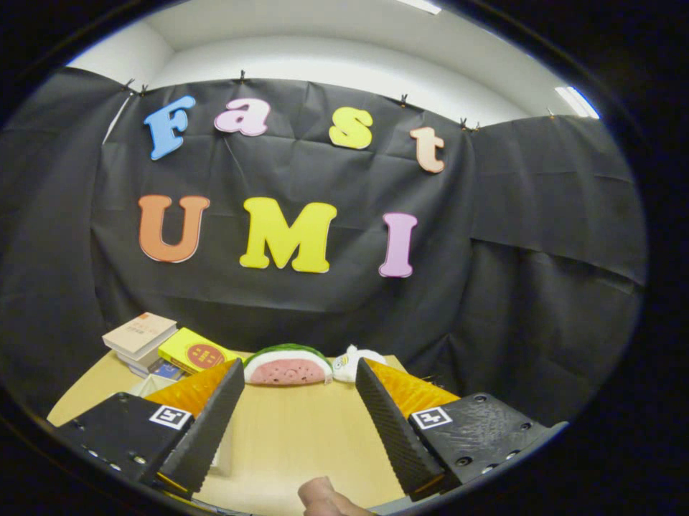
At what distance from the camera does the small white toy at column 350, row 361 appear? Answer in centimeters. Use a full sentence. The z-distance from the camera to the small white toy at column 350, row 361 is 66.6cm.
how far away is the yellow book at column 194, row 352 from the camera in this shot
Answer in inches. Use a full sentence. The yellow book at column 194, row 352 lies at roughly 21.3in from the camera.
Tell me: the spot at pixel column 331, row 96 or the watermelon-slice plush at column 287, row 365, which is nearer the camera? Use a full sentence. Weighing the spot at pixel column 331, row 96 against the watermelon-slice plush at column 287, row 365 for camera distance, the nearer is the watermelon-slice plush at column 287, row 365.
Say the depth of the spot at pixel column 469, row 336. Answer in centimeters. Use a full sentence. The z-distance from the camera to the spot at pixel column 469, row 336 is 96.2cm.
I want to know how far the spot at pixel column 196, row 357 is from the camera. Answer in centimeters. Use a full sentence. Along the camera's viewing axis, the spot at pixel column 196, row 357 is 52.5cm out.
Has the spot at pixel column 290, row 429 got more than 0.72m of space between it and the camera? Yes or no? No.
